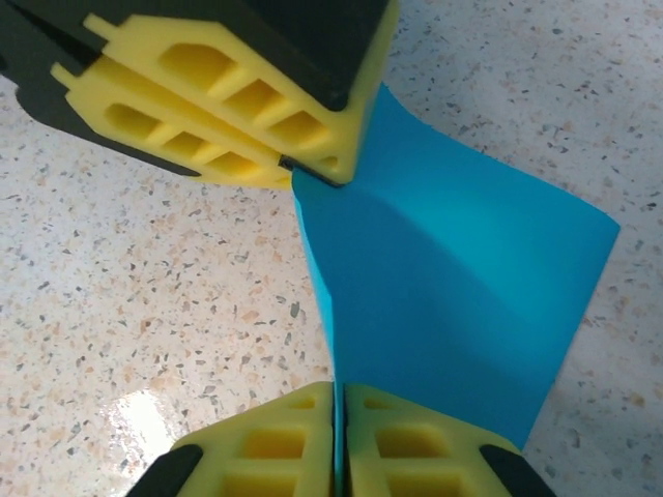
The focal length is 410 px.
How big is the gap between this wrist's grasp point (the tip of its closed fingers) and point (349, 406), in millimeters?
18

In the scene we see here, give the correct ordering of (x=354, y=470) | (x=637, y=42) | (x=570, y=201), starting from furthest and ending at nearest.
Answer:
(x=637, y=42), (x=570, y=201), (x=354, y=470)

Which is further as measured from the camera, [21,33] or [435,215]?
[435,215]

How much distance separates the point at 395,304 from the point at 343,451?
57mm

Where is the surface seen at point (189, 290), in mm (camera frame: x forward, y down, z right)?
(139, 13, -49)

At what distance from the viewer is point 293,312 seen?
13.0 cm

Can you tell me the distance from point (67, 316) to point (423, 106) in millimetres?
150

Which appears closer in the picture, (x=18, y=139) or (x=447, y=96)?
(x=447, y=96)

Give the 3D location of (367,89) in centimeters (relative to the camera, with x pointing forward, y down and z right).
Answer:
(7.4, -3.0, 0.6)

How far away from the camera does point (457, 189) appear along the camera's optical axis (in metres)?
0.128

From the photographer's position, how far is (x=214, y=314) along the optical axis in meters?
0.134

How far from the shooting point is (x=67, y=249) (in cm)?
15.3

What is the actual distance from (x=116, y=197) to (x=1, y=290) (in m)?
0.054

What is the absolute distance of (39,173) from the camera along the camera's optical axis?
0.170m

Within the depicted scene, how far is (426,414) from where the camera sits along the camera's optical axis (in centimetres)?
7.2

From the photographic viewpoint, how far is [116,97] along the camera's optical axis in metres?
0.071

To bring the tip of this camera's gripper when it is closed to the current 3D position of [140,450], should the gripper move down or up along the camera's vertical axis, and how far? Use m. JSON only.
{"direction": "down", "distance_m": 0.025}

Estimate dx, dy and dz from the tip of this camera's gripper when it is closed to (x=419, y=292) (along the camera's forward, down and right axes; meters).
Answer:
(0.027, -0.023, 0.024)

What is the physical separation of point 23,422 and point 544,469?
0.158 m

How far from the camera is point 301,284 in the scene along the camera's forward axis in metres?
0.133

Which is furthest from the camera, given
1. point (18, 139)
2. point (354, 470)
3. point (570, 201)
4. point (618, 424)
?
point (18, 139)

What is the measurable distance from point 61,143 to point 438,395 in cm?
18.3

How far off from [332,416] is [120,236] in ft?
0.386

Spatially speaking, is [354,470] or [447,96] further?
[447,96]

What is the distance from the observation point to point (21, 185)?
0.556 ft

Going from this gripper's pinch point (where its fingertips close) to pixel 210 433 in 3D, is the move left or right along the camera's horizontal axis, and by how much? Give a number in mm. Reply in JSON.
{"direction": "left", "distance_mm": 22}

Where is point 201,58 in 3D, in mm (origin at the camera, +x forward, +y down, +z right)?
(65, -31, -21)
